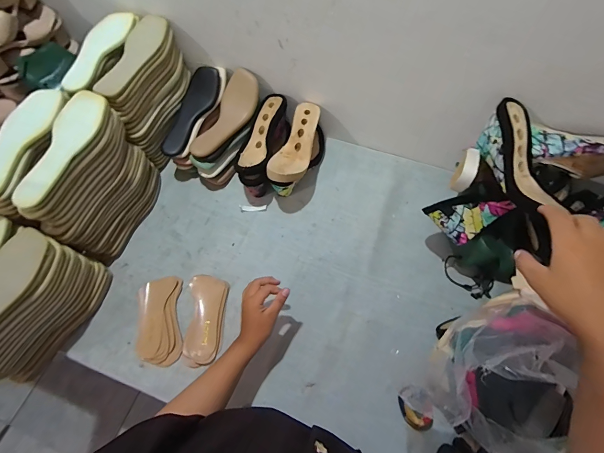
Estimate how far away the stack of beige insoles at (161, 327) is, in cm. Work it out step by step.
Opposite edges: (161, 278), (160, 366)
Real size ≈ 18.0 cm
Size in pixels = √((161 − 160)² + (366 − 278)²) = 88 px
Focal length ≈ 330 px
Distance from the camera = focal length × real size / size in pixels = 330 × 18.0 / 88 = 67.5 cm
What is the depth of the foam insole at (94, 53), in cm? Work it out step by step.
Opposite edges: (119, 12), (74, 93)
Real size ≈ 19.8 cm
Size in pixels = √((119 − 74)² + (93 − 12)²) = 93 px
Distance from the camera = focal length × real size / size in pixels = 330 × 19.8 / 93 = 70.3 cm
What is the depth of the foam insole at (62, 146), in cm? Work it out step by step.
Opposite edges: (102, 96), (17, 210)
Real size ≈ 24.8 cm
Size in pixels = √((102 − 17)² + (210 − 96)²) = 142 px
Distance from the camera = focal length × real size / size in pixels = 330 × 24.8 / 142 = 57.6 cm
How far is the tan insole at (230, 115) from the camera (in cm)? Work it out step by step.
Opposite edges: (249, 71), (198, 158)
Real size ≈ 23.6 cm
Size in pixels = √((249 − 198)² + (158 − 71)²) = 101 px
Distance from the camera = focal length × real size / size in pixels = 330 × 23.6 / 101 = 77.1 cm
